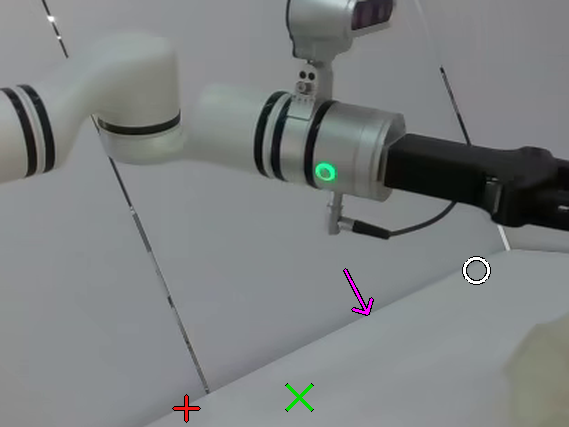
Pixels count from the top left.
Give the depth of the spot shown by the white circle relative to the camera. around 39.0 inches
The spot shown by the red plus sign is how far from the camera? around 35.4 inches
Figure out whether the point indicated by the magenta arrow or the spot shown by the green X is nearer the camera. the spot shown by the green X
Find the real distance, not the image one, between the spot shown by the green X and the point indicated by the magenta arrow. around 8.4 inches
